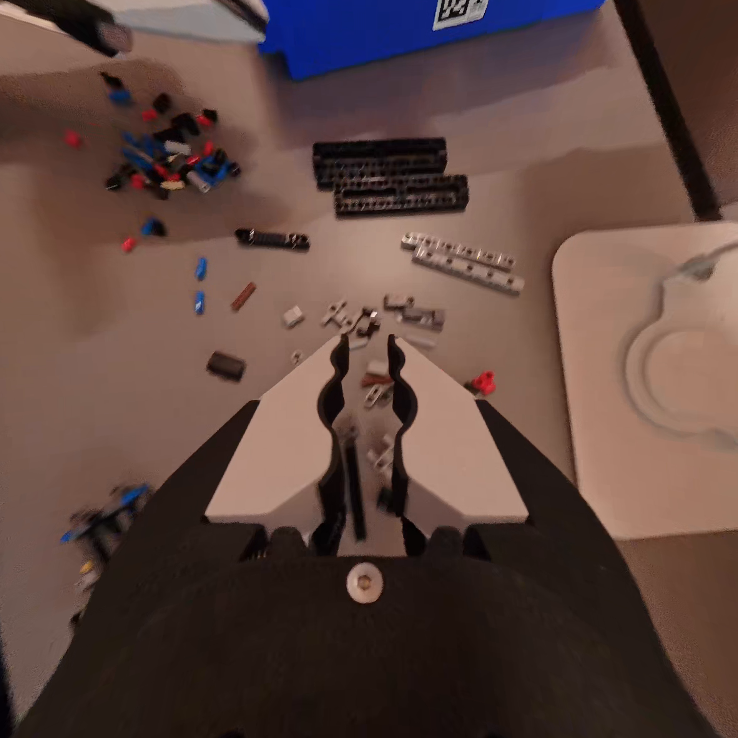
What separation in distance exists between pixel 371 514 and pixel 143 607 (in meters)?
0.193

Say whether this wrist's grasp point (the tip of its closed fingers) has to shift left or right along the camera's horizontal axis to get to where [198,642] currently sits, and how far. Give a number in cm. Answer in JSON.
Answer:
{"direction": "left", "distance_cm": 2.4}

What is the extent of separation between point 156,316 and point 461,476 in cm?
25.4

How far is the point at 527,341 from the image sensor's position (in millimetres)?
237

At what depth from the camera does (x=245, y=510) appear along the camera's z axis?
64mm

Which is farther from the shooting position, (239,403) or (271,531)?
(239,403)

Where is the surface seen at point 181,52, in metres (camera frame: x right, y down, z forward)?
(-0.153, -0.258, 0.252)

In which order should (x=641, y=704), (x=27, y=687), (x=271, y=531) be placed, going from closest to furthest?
(x=641, y=704), (x=271, y=531), (x=27, y=687)

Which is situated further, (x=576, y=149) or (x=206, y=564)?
(x=576, y=149)

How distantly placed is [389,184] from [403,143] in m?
0.035

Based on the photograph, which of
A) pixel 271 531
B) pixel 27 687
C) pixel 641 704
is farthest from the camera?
pixel 27 687

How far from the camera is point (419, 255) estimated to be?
235 mm

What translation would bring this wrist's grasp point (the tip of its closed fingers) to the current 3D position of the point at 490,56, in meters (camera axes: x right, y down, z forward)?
(0.099, -0.242, 0.102)

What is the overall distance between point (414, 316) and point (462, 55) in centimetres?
22.3

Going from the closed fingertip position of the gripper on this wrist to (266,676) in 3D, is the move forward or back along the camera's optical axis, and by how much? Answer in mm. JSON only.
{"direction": "back", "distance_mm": 112}

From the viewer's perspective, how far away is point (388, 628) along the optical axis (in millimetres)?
45

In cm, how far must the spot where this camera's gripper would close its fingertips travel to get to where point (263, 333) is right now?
11.6

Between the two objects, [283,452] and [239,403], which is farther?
[239,403]

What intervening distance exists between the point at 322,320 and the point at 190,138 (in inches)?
7.23

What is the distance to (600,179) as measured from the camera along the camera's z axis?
247 millimetres

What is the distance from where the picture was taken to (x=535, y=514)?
64mm

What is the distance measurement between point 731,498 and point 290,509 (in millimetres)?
330

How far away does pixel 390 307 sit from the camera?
0.782ft

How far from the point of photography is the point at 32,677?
0.697 ft

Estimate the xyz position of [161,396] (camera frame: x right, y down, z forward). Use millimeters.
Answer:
(-154, 20, 230)

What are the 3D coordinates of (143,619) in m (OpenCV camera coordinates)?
(-0.035, 0.039, 0.048)

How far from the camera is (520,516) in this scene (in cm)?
6.3
